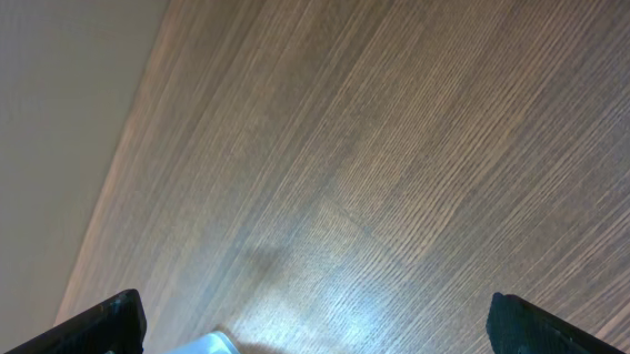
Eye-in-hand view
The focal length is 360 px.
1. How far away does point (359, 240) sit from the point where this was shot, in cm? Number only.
31.8
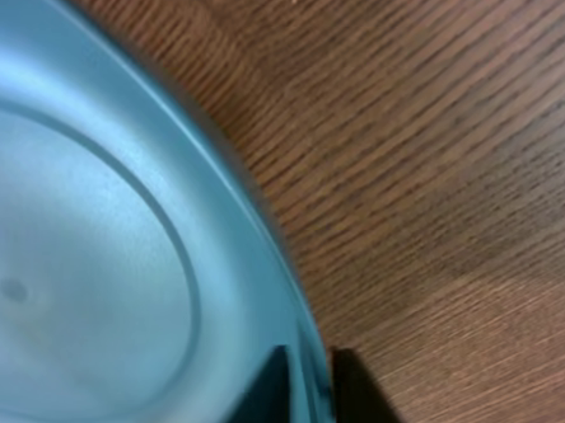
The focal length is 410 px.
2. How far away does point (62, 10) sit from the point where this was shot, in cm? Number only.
10.3
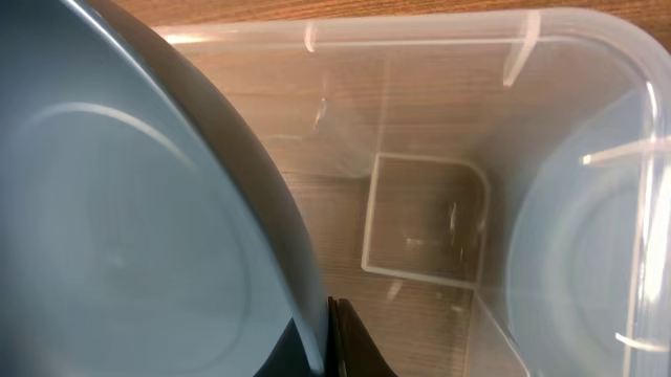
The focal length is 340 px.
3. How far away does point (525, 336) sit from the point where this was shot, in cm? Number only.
19.2
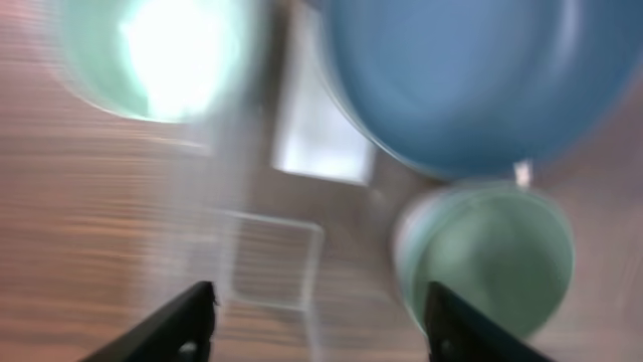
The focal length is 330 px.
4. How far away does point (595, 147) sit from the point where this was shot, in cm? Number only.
28.1
